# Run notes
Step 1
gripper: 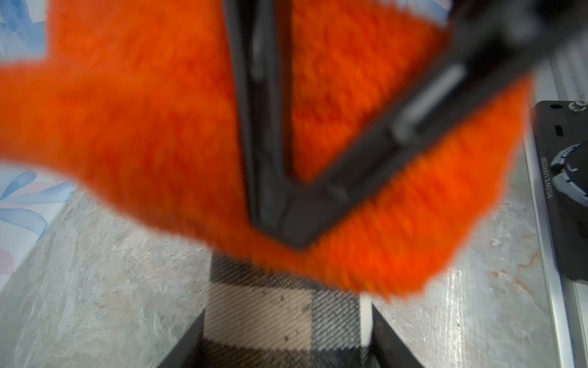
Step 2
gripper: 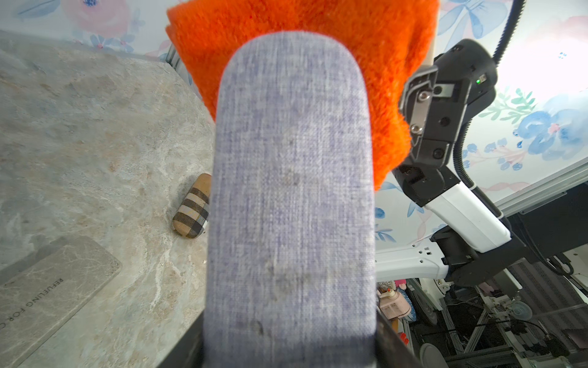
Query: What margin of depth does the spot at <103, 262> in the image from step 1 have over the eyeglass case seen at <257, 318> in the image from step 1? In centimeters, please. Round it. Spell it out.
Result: twenty-seven centimetres
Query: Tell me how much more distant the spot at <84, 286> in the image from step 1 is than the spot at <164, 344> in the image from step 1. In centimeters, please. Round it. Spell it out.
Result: six centimetres
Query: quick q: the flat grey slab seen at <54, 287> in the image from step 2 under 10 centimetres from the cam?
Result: no
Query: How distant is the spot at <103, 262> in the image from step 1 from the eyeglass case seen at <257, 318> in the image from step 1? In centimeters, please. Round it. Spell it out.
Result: forty centimetres
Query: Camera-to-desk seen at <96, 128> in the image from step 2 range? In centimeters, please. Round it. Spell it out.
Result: forty centimetres
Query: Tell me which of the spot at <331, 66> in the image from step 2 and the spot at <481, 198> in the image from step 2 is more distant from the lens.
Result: the spot at <481, 198> in the image from step 2
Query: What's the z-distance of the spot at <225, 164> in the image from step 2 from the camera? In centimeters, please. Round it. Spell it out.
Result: seven centimetres
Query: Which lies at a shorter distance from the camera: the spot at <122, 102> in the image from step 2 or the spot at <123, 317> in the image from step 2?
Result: the spot at <123, 317> in the image from step 2
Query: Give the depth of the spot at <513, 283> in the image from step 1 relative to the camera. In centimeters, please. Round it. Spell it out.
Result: twenty centimetres
